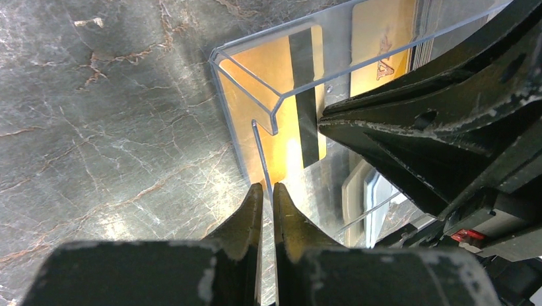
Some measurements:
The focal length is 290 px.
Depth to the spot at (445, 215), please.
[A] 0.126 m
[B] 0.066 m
A
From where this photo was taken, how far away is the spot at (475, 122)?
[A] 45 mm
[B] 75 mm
B
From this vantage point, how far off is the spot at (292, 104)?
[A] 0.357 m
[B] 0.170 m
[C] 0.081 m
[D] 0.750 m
B
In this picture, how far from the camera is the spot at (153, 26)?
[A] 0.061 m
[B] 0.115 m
B
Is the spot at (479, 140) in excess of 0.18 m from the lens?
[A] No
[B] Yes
A
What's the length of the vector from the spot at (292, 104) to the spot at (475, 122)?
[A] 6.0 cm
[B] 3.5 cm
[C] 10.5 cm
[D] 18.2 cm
C
